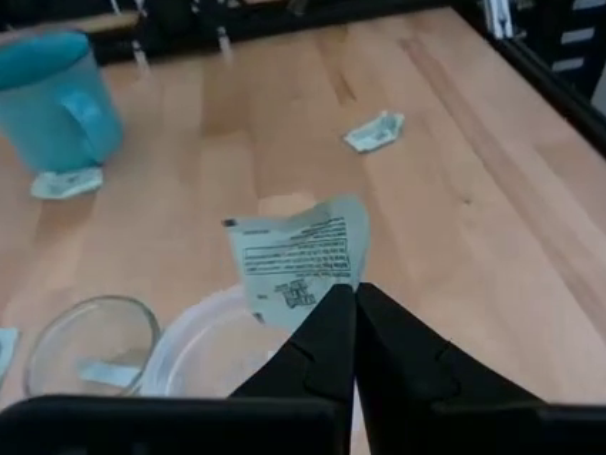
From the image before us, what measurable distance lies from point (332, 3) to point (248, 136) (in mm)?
264

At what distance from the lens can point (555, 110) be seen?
43.3 cm

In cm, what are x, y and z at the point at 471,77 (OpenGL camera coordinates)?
(17.4, 15.5, -47.7)

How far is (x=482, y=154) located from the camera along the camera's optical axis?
0.393 m

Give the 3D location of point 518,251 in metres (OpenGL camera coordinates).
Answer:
(0.148, -0.017, -0.319)

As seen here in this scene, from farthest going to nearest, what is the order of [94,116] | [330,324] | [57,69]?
[57,69] > [94,116] > [330,324]

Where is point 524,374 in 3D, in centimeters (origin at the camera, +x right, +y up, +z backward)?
(12.3, -8.2, -25.9)

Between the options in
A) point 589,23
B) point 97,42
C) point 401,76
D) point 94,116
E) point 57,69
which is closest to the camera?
point 94,116

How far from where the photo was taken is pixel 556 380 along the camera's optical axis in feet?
0.839

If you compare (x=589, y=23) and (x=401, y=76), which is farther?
(x=589, y=23)

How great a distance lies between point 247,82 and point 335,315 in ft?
1.539

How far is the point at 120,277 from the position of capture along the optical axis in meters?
0.334

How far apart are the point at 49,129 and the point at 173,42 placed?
244mm

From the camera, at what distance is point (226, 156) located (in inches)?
16.71

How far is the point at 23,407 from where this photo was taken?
0.117ft

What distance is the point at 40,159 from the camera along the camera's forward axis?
0.407 meters

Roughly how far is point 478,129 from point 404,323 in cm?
37.8

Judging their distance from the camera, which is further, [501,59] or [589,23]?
[589,23]

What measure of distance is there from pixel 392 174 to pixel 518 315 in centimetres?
15.1

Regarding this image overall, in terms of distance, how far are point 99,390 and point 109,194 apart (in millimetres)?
186

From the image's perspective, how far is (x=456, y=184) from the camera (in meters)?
0.370

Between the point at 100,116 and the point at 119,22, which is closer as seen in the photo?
the point at 100,116

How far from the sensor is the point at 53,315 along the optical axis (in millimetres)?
316
